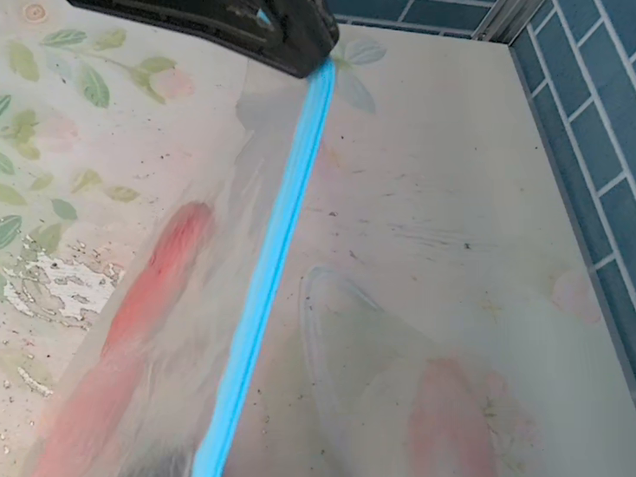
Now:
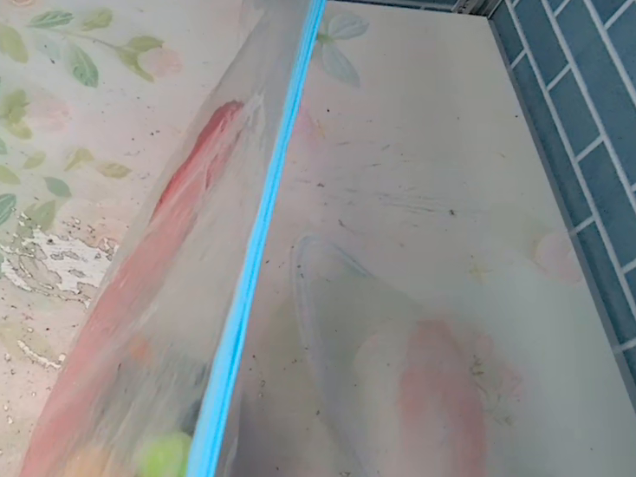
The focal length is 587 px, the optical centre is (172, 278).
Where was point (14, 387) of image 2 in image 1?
[12, 415]
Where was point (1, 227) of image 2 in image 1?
[5, 249]
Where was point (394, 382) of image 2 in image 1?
[403, 423]
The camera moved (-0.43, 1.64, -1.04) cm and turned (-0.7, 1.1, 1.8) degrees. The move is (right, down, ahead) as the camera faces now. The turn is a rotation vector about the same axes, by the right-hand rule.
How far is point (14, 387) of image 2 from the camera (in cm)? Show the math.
In image 1: (12, 415)
Lens distortion: small, but non-square pixels can throw off triangulation
Depth by eye: about 43.9 cm
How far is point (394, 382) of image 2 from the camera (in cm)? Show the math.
In image 1: (403, 423)
Lens distortion: small, but non-square pixels can throw off triangulation
Depth by eye: about 49.2 cm
